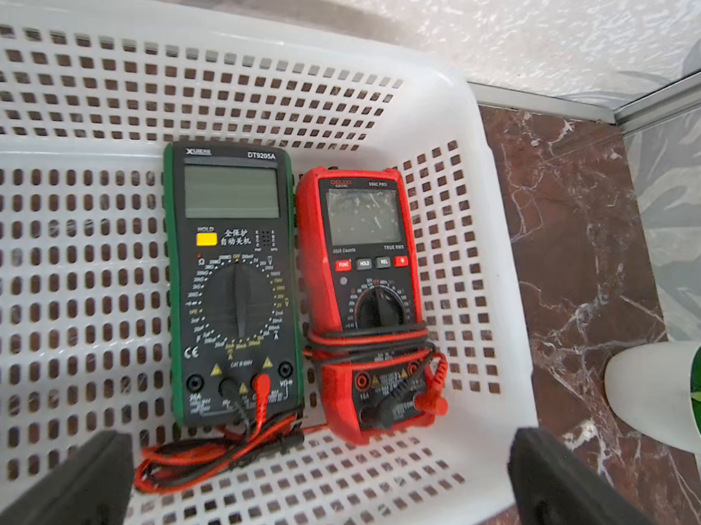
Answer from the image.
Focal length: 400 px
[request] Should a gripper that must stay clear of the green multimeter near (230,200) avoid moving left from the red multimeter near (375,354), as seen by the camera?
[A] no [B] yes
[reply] B
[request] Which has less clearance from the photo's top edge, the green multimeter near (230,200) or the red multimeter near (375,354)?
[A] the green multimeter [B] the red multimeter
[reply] A
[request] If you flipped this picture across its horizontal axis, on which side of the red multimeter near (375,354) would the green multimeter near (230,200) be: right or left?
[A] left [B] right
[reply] A
